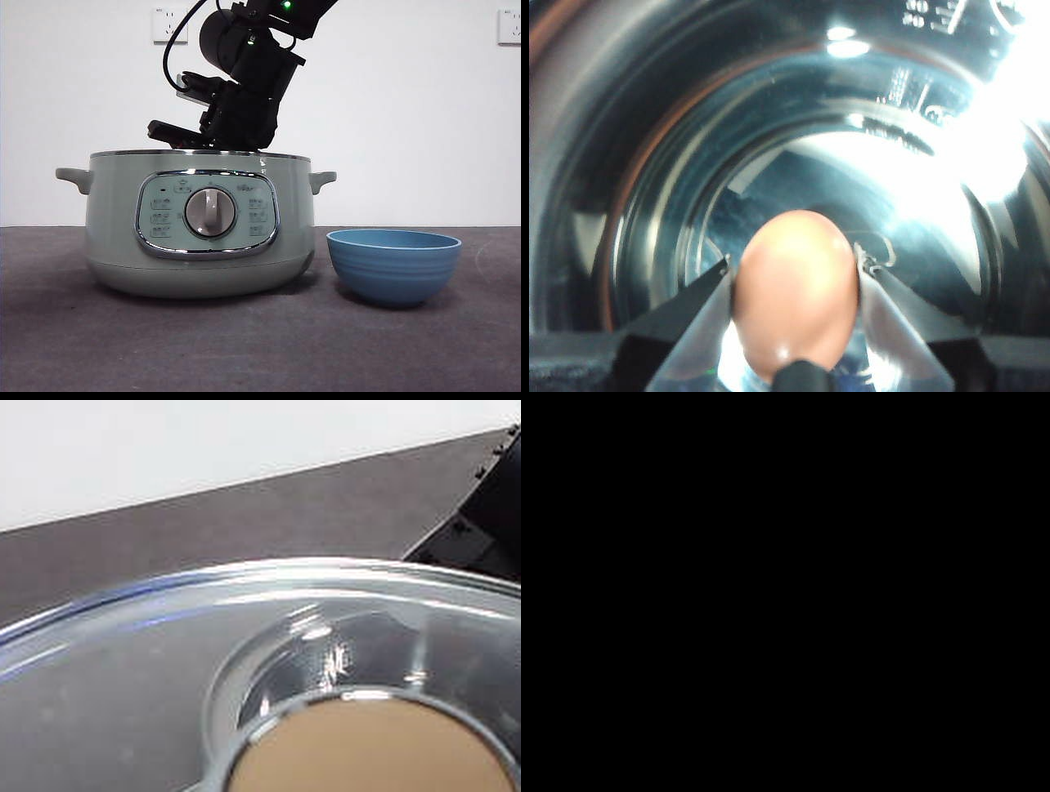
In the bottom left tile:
Operator: depth from camera for the spot at pixel column 480, row 414
(Unit: millimeters) Use a full sentence.
Robot: The depth of the spot at pixel column 480, row 414 is 1021 millimetres.
Operator: depth from camera for the spot at pixel column 436, row 432
(Unit: millimeters) Use a full sentence.
Robot: The depth of the spot at pixel column 436, row 432 is 1014 millimetres.
Operator: depth from camera for the spot at pixel column 36, row 550
(Unit: millimeters) Use a full sentence.
Robot: The depth of the spot at pixel column 36, row 550 is 862 millimetres.
Operator: depth from camera for the spot at pixel column 495, row 468
(Unit: millimeters) Use a full sentence.
Robot: The depth of the spot at pixel column 495, row 468 is 383 millimetres.
Operator: depth from camera for the spot at pixel column 221, row 677
(Unit: millimeters) Use a full sentence.
Robot: The depth of the spot at pixel column 221, row 677 is 186 millimetres.
Operator: depth from camera for the spot at pixel column 495, row 438
(Unit: millimeters) Use a full sentence.
Robot: The depth of the spot at pixel column 495, row 438 is 1010 millimetres.
